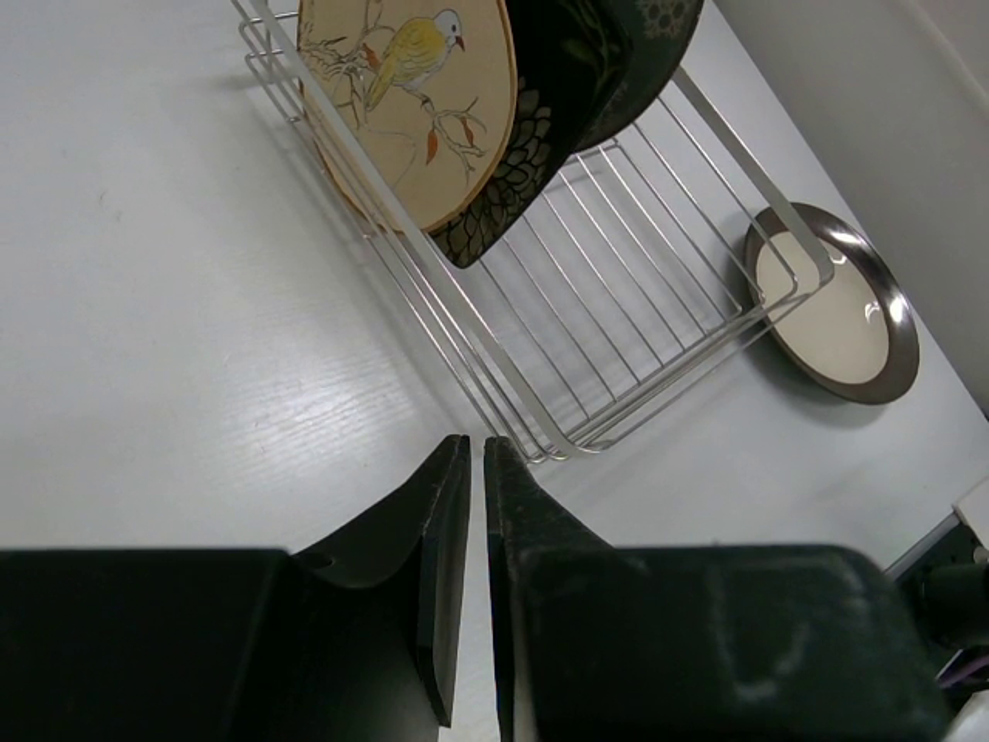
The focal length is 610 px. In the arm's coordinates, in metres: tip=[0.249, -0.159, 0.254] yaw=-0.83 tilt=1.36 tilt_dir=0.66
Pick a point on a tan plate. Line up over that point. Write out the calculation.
Tan plate: pixel (418, 73)
Spot straight below the gripper: (341, 578)
Gap right in the picture: about -0.001 m
Gap up in the picture: about 0.282 m
Picture right, in the arm's axes = (cos(yaw), sin(yaw)) = (cos(-0.83), sin(-0.83)) = (0.675, -0.738)
Picture up, in the arm's axes = (-sin(yaw), cos(yaw)) = (0.738, 0.675)
Move = gap right * picture right + gap up * picture up = -0.001 * (0.675, -0.738) + 0.282 * (0.738, 0.675) = (0.207, 0.191) m
Goal = tip + move = (0.249, -0.159) + (0.207, 0.191) = (0.456, 0.032) m
Distance to move = sqrt(0.207^2 + 0.191^2) = 0.282 m
Lined up already (within 0.02 m)? 0.282 >= 0.02, so no
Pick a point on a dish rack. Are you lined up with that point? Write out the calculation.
Dish rack: pixel (609, 300)
Spot straight below the gripper: (341, 578)
Gap right in the picture: about 0.199 m
Gap up in the picture: about 0.235 m
Picture right, in the arm's axes = (cos(yaw), sin(yaw)) = (cos(-0.83), sin(-0.83)) = (0.675, -0.738)
Picture up, in the arm's axes = (-sin(yaw), cos(yaw)) = (0.738, 0.675)
Move = gap right * picture right + gap up * picture up = 0.199 * (0.675, -0.738) + 0.235 * (0.738, 0.675) = (0.308, 0.012) m
Goal = tip + move = (0.249, -0.159) + (0.308, 0.012) = (0.557, -0.147) m
Distance to move = sqrt(0.308^2 + 0.012^2) = 0.308 m
Lined up (within 0.02 m)? 0.308 >= 0.02, so no
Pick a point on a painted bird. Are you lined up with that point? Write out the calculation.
Painted bird: pixel (424, 42)
Spot straight below the gripper: (341, 578)
Gap right in the picture: about -0.002 m
Gap up in the picture: about 0.288 m
Picture right, in the arm's axes = (cos(yaw), sin(yaw)) = (cos(-0.83), sin(-0.83)) = (0.675, -0.738)
Picture up, in the arm's axes = (-sin(yaw), cos(yaw)) = (0.738, 0.675)
Move = gap right * picture right + gap up * picture up = -0.002 * (0.675, -0.738) + 0.288 * (0.738, 0.675) = (0.211, 0.196) m
Goal = tip + move = (0.249, -0.159) + (0.211, 0.196) = (0.460, 0.037) m
Distance to move = sqrt(0.211^2 + 0.196^2) = 0.288 m
Lined up (within 0.02 m)? 0.288 >= 0.02, so no
